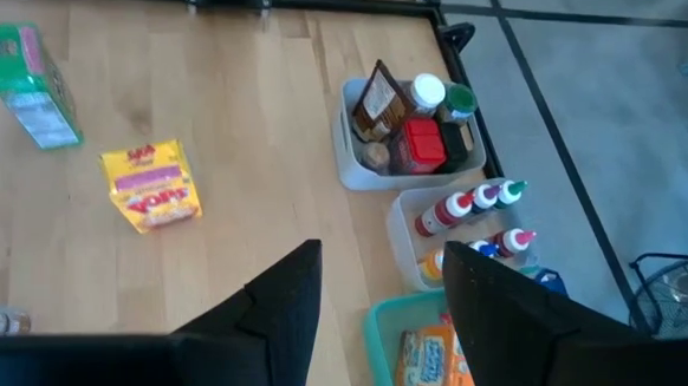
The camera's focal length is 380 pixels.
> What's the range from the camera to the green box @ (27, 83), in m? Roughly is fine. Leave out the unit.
0.3
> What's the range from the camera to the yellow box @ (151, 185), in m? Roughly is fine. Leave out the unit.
0.4
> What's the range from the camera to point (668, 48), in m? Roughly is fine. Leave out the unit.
2.5
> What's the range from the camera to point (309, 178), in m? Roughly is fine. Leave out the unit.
0.5
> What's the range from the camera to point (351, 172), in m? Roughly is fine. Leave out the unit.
0.5
